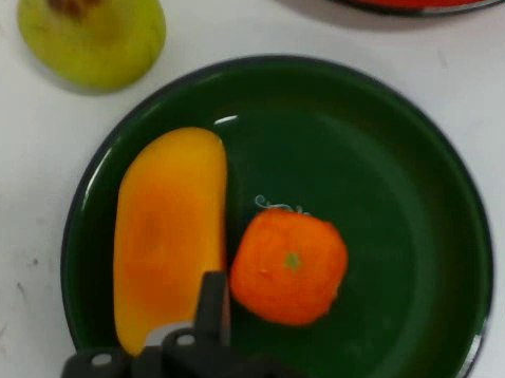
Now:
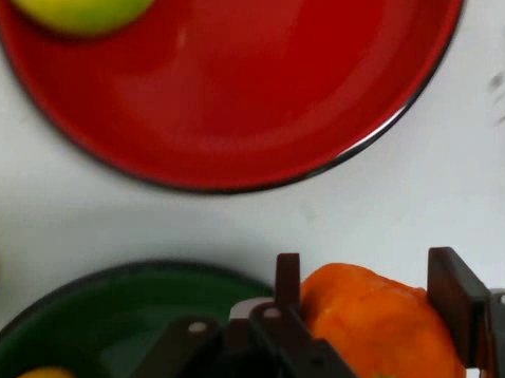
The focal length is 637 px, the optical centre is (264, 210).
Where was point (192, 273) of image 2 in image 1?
[343, 75]
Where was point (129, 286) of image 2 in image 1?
[284, 76]
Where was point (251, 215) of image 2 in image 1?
[396, 53]
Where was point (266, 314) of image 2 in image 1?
on the gripper
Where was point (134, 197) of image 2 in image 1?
[293, 18]
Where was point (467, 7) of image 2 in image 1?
out of view
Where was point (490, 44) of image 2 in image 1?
out of view
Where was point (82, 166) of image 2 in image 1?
out of view
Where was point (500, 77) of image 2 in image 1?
out of view
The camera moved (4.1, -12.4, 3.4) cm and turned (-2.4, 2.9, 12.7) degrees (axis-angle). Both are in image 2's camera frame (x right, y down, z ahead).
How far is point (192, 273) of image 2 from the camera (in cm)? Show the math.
Match in image 1: (343, 75)
Lens distortion: small
Corrected for the turn = (343, 75) rotated by (2.4, -2.9, -12.7) degrees = (277, 37)
Shift in y = 37 - 273 = -236 px
Pixels from centre = 37 - 210 = -173 px
Depth = (focal length * move down - pixels from centre * move ahead) / shift = (637 * (-12.4) - (-173) * 3.4) / (-236) = (-7898.8 - (-588.2)) / (-236) = -7310.6 / (-236) = 31.0 cm
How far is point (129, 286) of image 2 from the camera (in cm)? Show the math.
Match in image 1: (284, 76)
Lens distortion: small
Corrected for the turn = (284, 76) rotated by (2.4, -2.9, -12.7) degrees = (219, 50)
Shift in y = 50 - 286 = -236 px
Pixels from centre = 50 - 210 = -160 px
Depth = (focal length * move down - pixels from centre * move ahead) / shift = (637 * (-12.4) - (-160) * 3.4) / (-236) = (-7898.8 - (-544)) / (-236) = -7354.8 / (-236) = 31.2 cm
